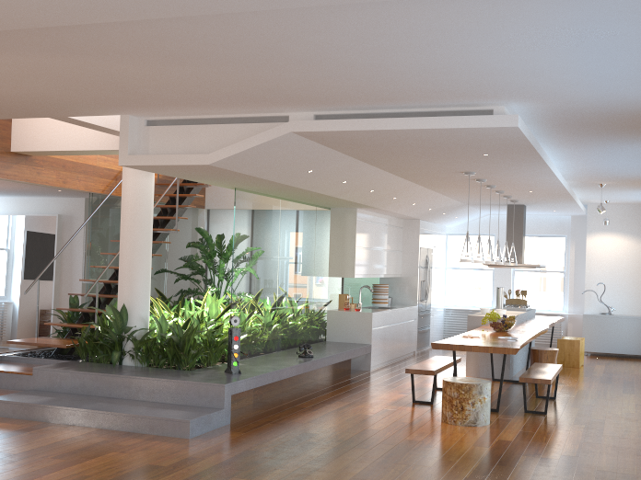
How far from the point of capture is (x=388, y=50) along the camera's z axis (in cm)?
466

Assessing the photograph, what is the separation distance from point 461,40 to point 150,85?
248 cm

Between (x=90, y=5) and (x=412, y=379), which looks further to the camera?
(x=412, y=379)

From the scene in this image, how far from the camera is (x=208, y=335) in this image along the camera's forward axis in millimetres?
8643

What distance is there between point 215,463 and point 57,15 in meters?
3.36

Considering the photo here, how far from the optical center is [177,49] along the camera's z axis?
15.9 feet

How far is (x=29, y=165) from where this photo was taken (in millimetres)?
9253

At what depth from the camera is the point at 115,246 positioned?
11.0 m

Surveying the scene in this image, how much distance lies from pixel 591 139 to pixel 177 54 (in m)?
4.20

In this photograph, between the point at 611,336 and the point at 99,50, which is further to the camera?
the point at 611,336

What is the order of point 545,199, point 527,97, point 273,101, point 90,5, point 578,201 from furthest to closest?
1. point 578,201
2. point 545,199
3. point 273,101
4. point 527,97
5. point 90,5

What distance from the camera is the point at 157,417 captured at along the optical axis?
682 cm

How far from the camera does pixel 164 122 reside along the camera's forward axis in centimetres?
721

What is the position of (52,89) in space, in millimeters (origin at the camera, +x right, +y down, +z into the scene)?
(-1998, -1121, 6175)

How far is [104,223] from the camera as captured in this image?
10753mm

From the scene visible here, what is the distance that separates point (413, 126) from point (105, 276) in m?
5.93

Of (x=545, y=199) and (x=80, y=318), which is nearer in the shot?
(x=80, y=318)

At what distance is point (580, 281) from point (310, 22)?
477 inches

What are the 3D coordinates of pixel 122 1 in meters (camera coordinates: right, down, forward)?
(-0.89, -1.07, 3.71)

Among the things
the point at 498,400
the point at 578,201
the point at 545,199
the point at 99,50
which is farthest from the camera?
the point at 578,201

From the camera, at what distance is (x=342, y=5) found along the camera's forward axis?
3881 mm

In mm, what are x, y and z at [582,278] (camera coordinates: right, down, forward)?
(4894, 714, 15093)

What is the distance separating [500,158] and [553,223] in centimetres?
819
